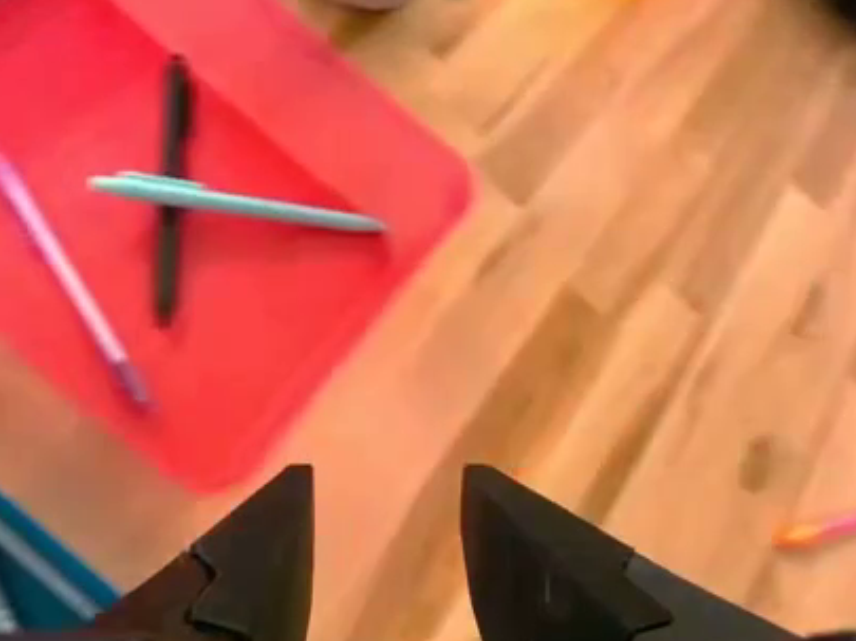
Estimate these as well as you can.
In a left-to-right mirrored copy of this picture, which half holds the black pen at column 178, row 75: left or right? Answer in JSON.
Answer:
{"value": "right"}
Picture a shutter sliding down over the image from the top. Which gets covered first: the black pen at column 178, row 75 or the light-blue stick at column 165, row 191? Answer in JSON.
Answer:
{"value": "the black pen"}
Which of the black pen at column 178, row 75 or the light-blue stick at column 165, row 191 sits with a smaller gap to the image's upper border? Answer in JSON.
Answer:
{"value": "the black pen"}
